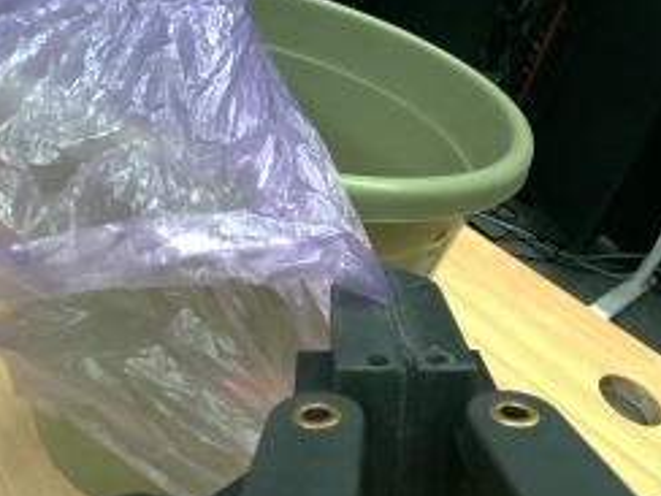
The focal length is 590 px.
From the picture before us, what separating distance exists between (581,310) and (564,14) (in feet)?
5.634

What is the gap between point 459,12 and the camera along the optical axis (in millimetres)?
1570

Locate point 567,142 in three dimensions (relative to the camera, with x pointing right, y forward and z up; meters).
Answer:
(0.753, 1.884, 0.335)

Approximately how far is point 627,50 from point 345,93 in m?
1.645

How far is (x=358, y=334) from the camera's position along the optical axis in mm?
85

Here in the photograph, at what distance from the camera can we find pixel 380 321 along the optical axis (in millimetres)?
90

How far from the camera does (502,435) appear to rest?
0.065 m

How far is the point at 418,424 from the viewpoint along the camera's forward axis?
0.078 metres

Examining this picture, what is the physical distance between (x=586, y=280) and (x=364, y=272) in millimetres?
1982

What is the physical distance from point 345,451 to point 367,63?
28.0 centimetres

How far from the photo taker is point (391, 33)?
306 mm

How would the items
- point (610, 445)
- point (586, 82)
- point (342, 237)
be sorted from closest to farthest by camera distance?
point (342, 237)
point (610, 445)
point (586, 82)

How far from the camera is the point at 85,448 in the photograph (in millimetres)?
242

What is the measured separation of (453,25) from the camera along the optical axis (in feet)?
5.215

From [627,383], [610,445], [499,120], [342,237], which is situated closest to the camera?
[342,237]

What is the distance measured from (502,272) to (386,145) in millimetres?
267

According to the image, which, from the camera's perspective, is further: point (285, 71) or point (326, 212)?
point (285, 71)

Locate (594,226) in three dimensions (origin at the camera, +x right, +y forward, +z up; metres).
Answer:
(0.785, 1.752, 0.064)

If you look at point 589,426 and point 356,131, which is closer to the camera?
point 356,131

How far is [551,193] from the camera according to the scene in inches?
76.69

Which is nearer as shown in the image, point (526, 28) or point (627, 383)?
point (627, 383)

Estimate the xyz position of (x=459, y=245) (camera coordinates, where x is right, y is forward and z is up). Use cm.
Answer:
(12.0, 55.2, 0.2)

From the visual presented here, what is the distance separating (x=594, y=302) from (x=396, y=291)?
6.019 feet
